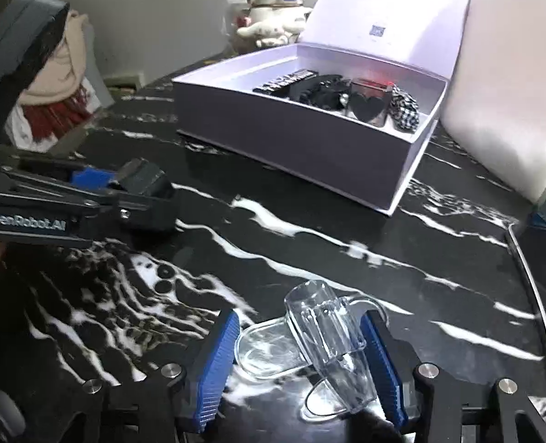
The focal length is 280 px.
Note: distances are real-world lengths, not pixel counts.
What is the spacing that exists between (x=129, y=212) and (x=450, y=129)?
1.097 feet

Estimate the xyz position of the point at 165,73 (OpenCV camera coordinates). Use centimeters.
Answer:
(-37.3, -50.3, 81.9)

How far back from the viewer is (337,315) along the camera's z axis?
11.7 cm

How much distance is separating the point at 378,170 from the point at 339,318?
0.323 ft

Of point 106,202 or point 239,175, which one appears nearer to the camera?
point 106,202

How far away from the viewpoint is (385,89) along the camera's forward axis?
0.244 m

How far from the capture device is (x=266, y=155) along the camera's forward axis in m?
0.221

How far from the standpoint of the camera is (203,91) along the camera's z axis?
21.8cm

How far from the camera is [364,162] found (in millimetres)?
170

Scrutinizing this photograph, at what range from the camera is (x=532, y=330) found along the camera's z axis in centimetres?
11.1

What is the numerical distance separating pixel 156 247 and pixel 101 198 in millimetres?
60

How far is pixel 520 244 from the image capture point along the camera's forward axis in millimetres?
152

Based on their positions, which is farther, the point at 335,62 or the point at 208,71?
the point at 335,62

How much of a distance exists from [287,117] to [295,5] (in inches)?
11.55

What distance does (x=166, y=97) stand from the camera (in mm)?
363

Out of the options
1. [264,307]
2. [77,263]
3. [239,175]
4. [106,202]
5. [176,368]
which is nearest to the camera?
[176,368]

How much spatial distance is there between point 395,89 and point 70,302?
1.227 ft

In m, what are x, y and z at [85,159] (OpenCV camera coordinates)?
(-0.207, -0.071, 0.257)

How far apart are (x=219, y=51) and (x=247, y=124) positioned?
0.642m

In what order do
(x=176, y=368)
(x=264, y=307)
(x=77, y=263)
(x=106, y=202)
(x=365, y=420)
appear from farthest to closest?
(x=77, y=263)
(x=264, y=307)
(x=106, y=202)
(x=365, y=420)
(x=176, y=368)

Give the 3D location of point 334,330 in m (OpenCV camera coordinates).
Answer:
(0.026, 0.047, 0.113)

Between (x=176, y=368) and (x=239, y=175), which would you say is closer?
(x=176, y=368)

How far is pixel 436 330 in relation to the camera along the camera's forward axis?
12.3 centimetres
